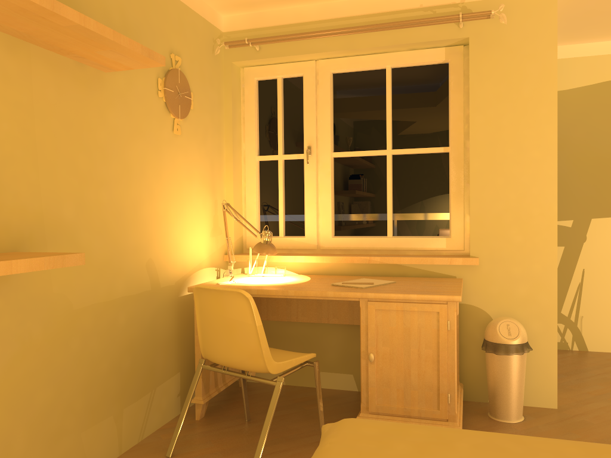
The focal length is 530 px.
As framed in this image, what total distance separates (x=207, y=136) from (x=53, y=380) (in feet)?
5.64

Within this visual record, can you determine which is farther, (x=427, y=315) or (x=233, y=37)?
(x=233, y=37)

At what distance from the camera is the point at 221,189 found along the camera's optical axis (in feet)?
11.3

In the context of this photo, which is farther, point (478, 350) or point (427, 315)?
point (478, 350)

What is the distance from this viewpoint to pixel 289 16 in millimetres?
3335

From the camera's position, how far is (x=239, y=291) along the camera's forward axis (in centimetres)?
222

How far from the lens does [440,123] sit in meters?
3.23

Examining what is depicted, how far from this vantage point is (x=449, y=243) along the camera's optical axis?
3208mm

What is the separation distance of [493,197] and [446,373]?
1.10 metres

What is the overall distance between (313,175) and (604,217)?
7.76ft

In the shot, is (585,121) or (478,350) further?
(585,121)

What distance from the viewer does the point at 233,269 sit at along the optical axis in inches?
128

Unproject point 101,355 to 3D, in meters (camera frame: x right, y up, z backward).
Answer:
(-0.89, -0.55, -2.30)

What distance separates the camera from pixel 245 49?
3.43m

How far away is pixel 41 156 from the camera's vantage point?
6.52 feet

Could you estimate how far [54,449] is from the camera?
6.71ft

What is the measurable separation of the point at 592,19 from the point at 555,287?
6.41ft

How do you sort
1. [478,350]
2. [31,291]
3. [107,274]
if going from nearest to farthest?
[31,291] → [107,274] → [478,350]

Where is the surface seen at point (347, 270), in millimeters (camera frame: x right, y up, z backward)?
(260, -256, -3271)

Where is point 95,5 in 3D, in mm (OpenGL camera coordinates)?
(-904, 966, -2281)

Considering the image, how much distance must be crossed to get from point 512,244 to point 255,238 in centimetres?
162

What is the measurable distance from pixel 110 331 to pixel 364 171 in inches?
71.3

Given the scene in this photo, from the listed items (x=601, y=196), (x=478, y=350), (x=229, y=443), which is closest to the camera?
(x=229, y=443)
